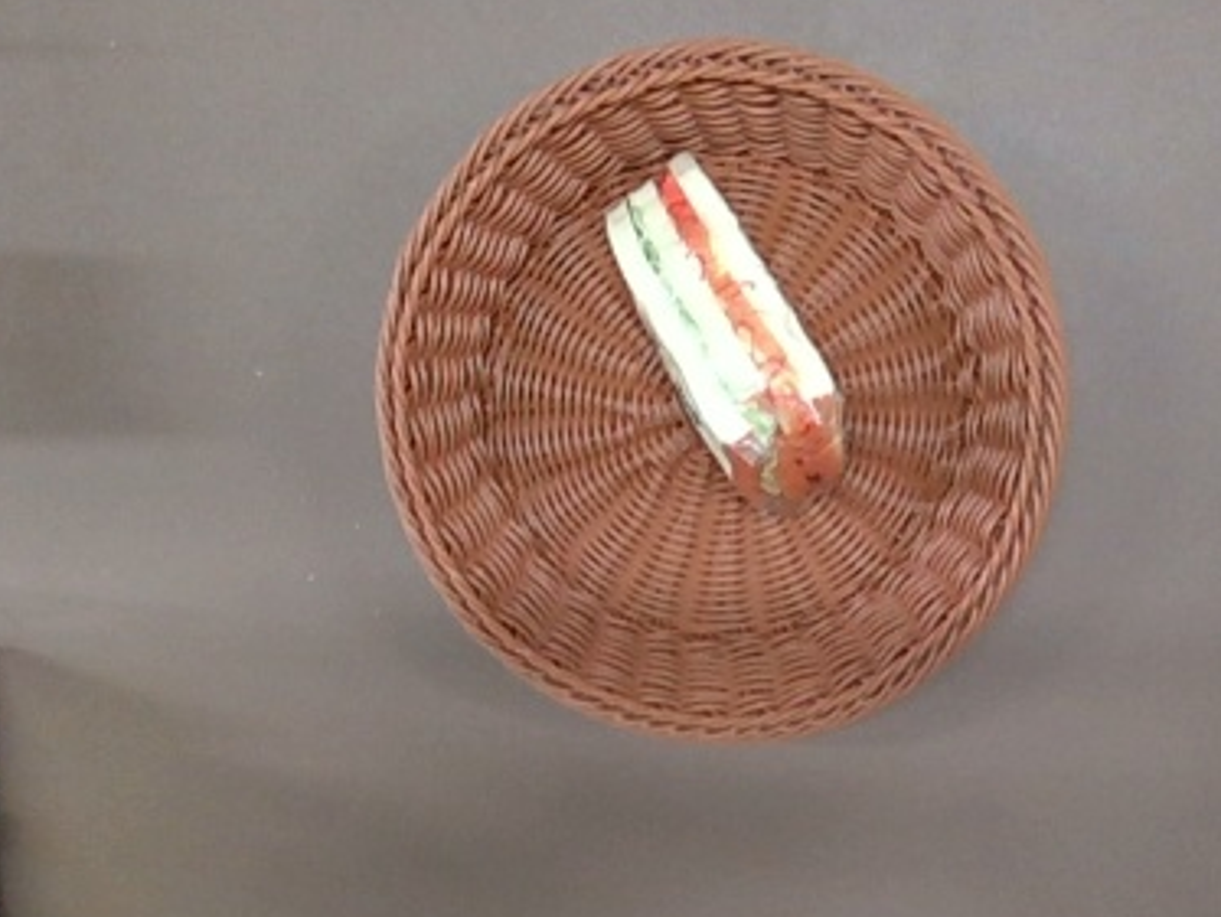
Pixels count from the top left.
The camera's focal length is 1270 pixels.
At the same distance, could all of the basket seen at (543, 474) be captured in a frame sized to just contain the sandwich? no
Suppose a life-size photo of the basket seen at (543, 474) is scaled to the real-world size of the sandwich. Does it get enlarged? no
